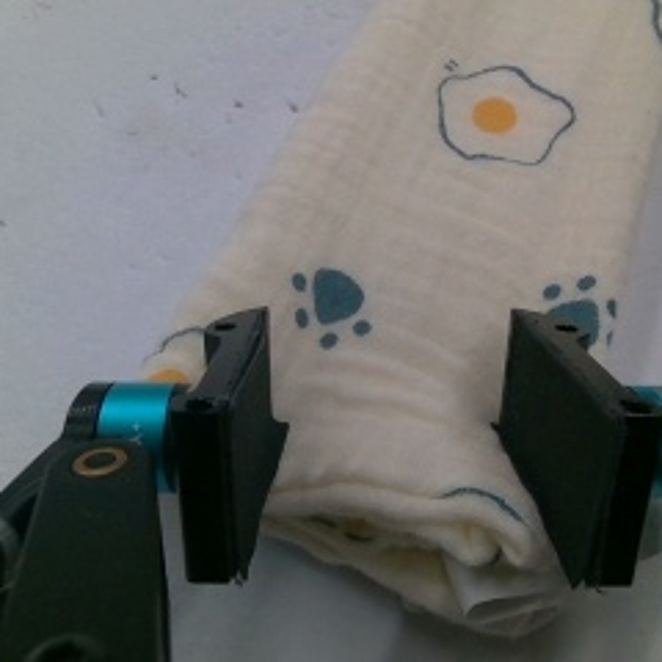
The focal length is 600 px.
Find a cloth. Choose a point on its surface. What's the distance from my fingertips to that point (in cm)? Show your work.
Where the fingertips would meet: pixel (382, 370), depth ≈ 11.4 cm
Cloth: pixel (442, 211), depth ≈ 12.3 cm
Forward = object depth - fingertip depth = 12.3 - 11.4 = 0.9 cm
Right of the fingertips ≈ 1.3 cm
Down from the fingertips ≈ -3.2 cm
Distance = √(forward² + right² + down²) = √(0.9² + 1.3² + (-3.2)²) = 3.6 cm
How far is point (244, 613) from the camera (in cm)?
10.1
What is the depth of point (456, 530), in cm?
8.3
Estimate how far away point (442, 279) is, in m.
0.113
